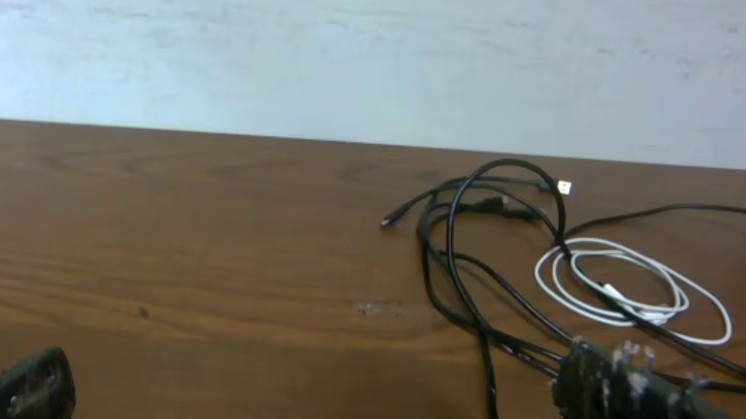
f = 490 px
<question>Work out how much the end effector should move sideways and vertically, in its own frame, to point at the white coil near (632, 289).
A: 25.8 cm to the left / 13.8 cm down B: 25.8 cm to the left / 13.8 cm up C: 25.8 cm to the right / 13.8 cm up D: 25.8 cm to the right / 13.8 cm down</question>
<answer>D</answer>
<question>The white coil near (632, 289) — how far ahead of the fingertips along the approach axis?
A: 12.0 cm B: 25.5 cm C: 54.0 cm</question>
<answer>B</answer>
